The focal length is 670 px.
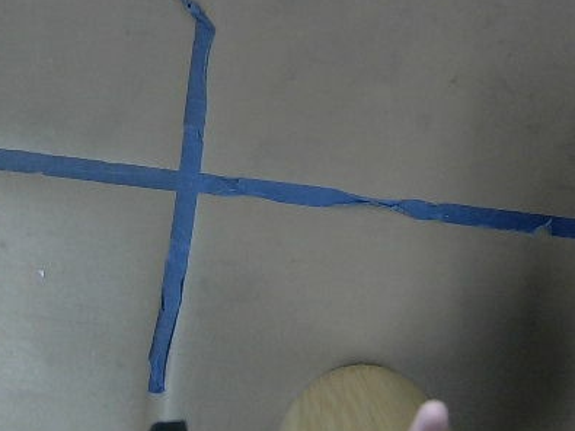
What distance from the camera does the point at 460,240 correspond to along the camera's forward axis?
330mm

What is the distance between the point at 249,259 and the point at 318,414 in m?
0.085

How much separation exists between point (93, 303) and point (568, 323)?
0.763 ft

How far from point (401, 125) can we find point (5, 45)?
194 millimetres

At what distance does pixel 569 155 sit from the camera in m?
0.329

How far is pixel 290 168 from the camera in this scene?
0.329m

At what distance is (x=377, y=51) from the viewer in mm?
329

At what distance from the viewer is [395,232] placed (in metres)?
0.330

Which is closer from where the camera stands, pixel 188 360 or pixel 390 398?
pixel 390 398

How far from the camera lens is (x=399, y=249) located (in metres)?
0.330

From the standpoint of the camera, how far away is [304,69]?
32.9 cm

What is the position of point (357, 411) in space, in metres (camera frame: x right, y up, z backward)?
(0.027, -0.074, -0.258)

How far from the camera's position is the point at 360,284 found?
330mm

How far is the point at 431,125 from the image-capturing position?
0.329m

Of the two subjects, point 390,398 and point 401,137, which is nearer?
point 390,398

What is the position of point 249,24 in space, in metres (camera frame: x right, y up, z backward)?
(-0.019, 0.094, -0.329)

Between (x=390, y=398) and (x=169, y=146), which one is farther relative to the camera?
(x=169, y=146)

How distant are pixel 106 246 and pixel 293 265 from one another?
0.089 meters

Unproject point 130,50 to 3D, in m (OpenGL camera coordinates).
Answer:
(-0.076, 0.080, -0.329)

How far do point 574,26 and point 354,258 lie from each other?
0.162 meters

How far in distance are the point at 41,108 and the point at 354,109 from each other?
0.150 metres
